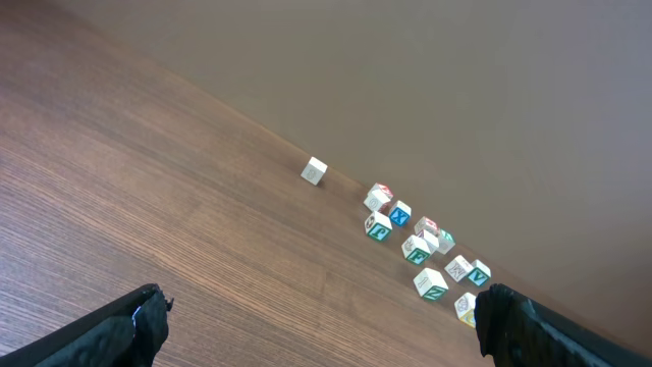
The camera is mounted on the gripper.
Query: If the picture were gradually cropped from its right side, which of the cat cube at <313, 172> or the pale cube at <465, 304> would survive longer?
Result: The cat cube
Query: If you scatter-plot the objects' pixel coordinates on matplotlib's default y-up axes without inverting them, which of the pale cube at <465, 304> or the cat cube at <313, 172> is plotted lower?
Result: The cat cube
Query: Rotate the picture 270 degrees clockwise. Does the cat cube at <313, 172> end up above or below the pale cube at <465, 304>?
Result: Below
